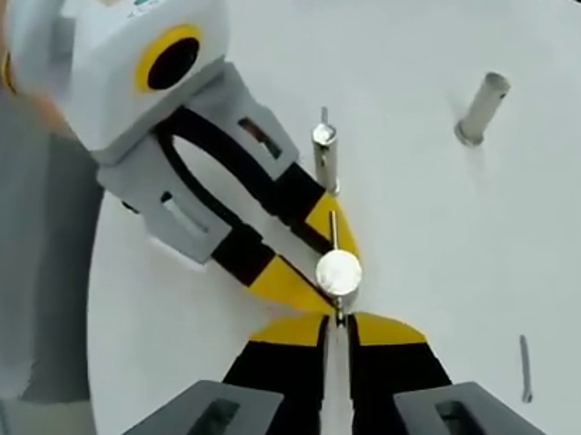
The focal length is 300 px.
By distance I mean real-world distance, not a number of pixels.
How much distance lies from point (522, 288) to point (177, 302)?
23.9cm

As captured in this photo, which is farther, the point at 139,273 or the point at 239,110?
the point at 139,273

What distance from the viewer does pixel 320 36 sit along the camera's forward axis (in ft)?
0.905

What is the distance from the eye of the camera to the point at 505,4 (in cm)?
28.6

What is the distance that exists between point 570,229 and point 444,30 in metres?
0.260

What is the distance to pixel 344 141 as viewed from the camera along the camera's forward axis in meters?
0.221

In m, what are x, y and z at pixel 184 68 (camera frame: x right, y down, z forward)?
(-0.038, -0.049, 0.088)

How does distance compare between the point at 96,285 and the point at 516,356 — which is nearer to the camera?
the point at 516,356

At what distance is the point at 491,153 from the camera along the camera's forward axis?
20.1cm

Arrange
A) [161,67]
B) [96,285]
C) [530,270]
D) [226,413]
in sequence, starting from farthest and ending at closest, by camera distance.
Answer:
1. [96,285]
2. [530,270]
3. [161,67]
4. [226,413]

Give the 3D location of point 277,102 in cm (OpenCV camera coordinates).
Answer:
(-1.2, -9.8, 24.4)

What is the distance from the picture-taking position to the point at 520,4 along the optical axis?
0.939 ft

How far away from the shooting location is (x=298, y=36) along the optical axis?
27.9 centimetres

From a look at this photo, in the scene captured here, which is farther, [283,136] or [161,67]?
[283,136]

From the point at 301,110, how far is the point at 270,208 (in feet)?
0.400

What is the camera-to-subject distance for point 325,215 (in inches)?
5.79

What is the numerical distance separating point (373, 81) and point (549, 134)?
0.184 metres

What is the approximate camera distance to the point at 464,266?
6.86 inches

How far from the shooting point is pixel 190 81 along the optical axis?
4.27 inches

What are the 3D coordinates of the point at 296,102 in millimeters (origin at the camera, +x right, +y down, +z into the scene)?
(3, -97, 242)

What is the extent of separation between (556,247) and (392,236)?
0.139 meters

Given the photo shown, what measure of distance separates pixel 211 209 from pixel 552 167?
0.892 ft

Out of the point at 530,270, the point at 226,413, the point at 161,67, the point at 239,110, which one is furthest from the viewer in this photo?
the point at 530,270
